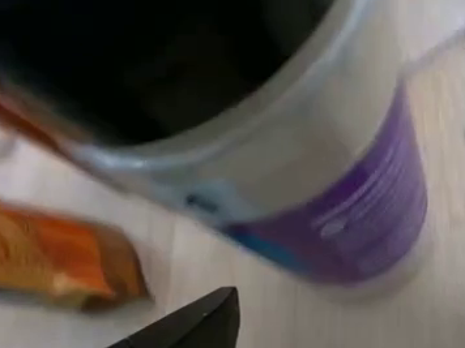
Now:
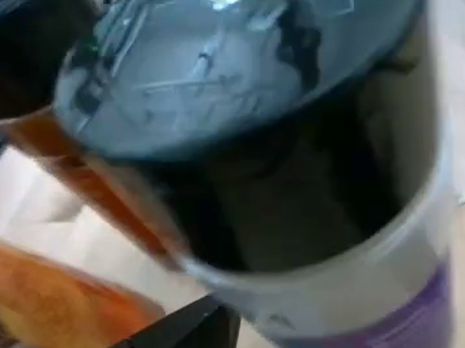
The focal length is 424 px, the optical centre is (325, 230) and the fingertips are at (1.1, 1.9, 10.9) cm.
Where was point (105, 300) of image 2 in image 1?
[45, 226]
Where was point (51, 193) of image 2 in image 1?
out of view
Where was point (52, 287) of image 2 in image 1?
out of view
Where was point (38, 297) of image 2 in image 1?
out of view
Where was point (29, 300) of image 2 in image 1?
out of view
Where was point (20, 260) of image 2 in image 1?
out of view
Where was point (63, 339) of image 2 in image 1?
out of view
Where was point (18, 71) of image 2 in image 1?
out of view
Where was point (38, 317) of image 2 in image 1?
out of view
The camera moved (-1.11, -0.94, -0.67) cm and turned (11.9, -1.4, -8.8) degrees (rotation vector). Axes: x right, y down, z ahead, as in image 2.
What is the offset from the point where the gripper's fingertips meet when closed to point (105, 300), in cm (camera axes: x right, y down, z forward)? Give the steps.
In image 1: (45, 226)
Lens distortion: small
Corrected for the turn = (45, 226) rotated by (-11.9, 1.4, 8.8) degrees = (54, 272)
Parallax in x = 54 − 105 = -51 px
Pixels from centre = 54 − 325 = -271 px
Depth = (focal length × move right − pixels from centre × move ahead) ÷ parallax = (424 × (-1.11) − (-271) × (-0.67)) ÷ (-51) = (-470.64 − 181.57) ÷ (-51) = -652.21 ÷ (-51) = 12.8 cm
Right of the camera = (x − centre x) × depth ÷ focal length = (105 − 325) × 12.8 ÷ 424 = -6.6 cm
Down from the camera = (y − centre y) × depth ÷ focal length = (300 − 230) × 12.8 ÷ 424 = 2.1 cm
Offset = (right, down, depth) − fingertips = (-6.6, 2.1, 12.8) − (1.1, 1.9, 10.9) = (-7.7, 0.2, 1.9) cm
If I closed now, would that point be between the fingertips? no
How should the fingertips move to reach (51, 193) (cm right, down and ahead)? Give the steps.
In image 1: out of view, so can't triangulate
Depth by eye ≈ 22.4 cm
Right of the camera ≈ -14.7 cm
Down from the camera ≈ -2.0 cm
Offset = (right, down, depth) − fingertips = (-14.7, -2.0, 22.4) − (1.1, 1.9, 10.9) = (-15.8, -3.9, 11.5) cm
If I closed now, would that point be between the fingertips? no
